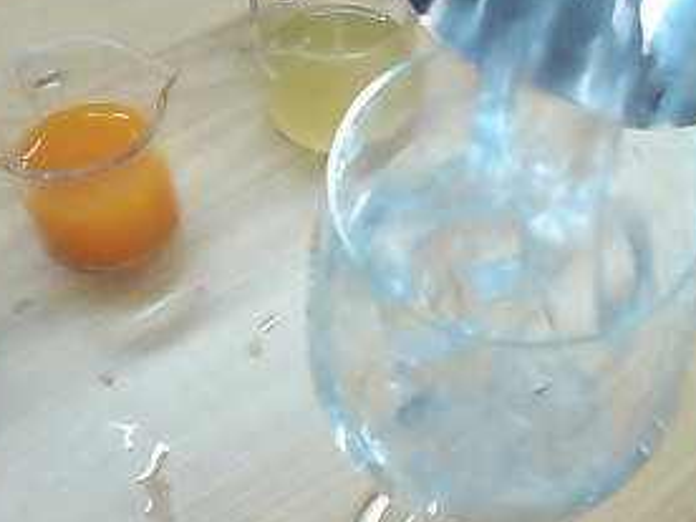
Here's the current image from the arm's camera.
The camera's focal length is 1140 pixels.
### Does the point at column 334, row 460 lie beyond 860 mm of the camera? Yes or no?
No.

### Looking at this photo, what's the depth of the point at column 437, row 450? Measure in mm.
211 mm.

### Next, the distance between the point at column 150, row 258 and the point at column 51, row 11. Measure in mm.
133 mm.

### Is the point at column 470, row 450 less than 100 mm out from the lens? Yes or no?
No.

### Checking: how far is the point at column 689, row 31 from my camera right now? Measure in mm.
173 mm.

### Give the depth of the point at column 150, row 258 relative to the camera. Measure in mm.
421 mm.

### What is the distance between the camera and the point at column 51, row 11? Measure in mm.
490 mm.

